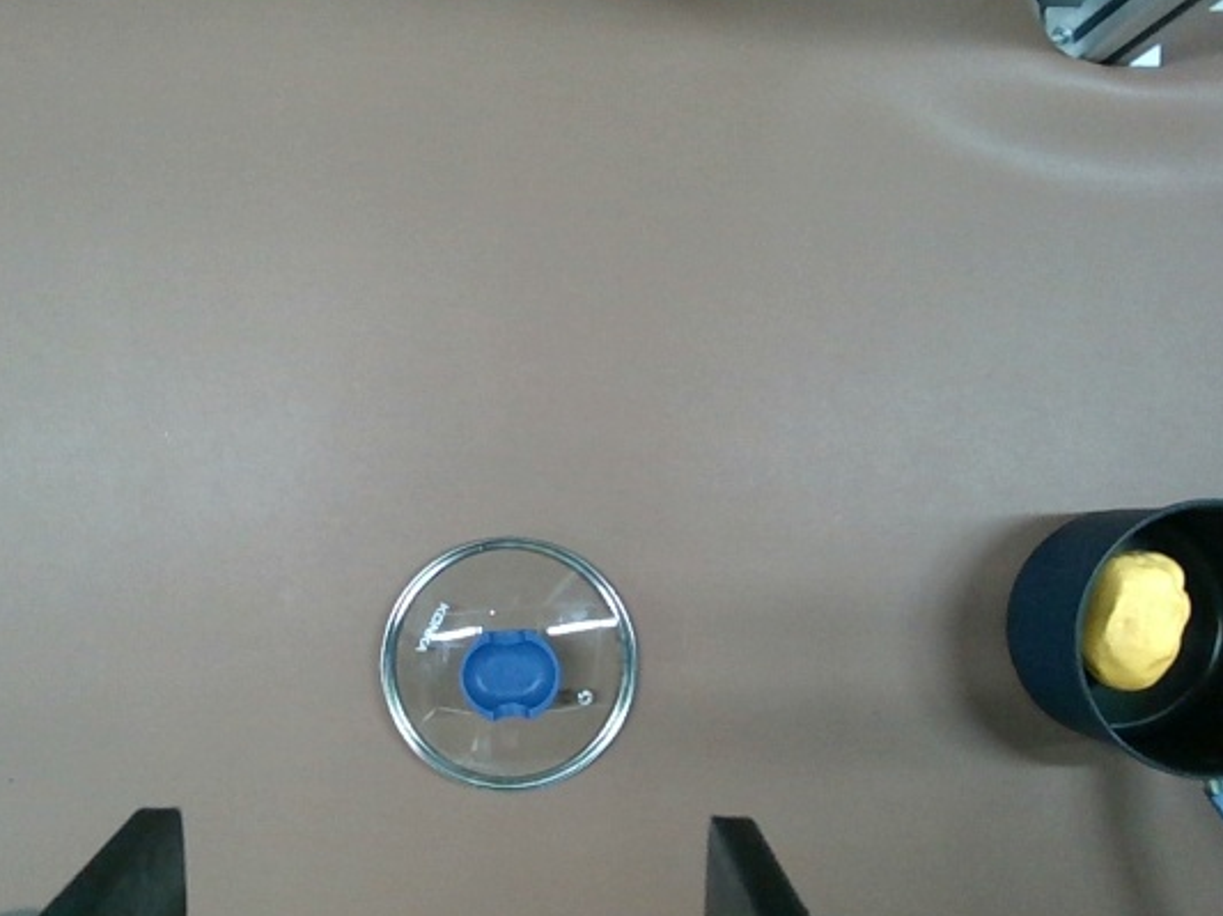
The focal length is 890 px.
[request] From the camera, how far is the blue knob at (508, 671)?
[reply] Maybe 552 mm.
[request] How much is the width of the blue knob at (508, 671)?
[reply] I'd say 61 mm.
